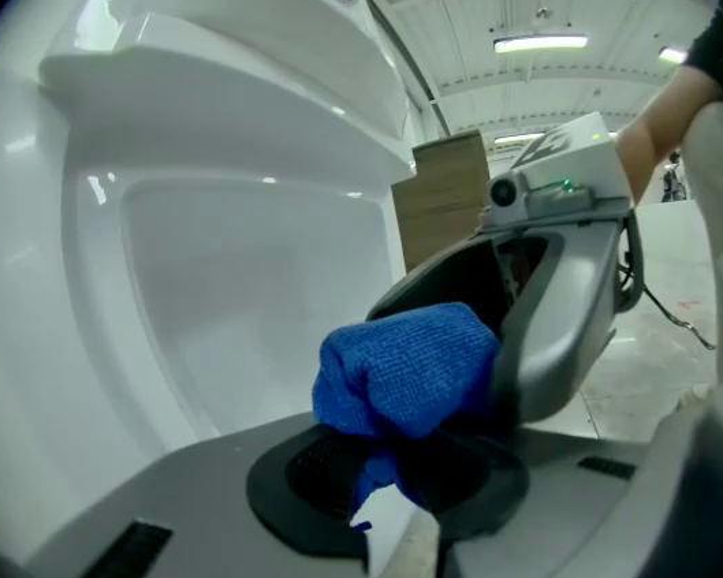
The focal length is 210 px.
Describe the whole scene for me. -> A gripper with black pads is holding a bunched-up blue cloth next to a large glossy white molded surface. On the right there's a second grey and white device with a small camera and a green light, with a person's arm behind it. The background is a bright indoor space with ceiling lights and a pale floor.
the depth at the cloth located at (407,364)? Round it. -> Approximately 0.07 meters.
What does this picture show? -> A wrist-camera view of a gripper holding a folded blue cloth beside a shiny white curved panel, with another grey device and a person's arm on the right.
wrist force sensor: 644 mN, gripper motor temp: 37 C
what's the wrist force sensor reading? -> The wrist force sensor reads 644 mN.
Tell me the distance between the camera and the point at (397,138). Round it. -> Approximately 0.18 meters.
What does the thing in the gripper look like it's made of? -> Soft textured fabric, like microfiber
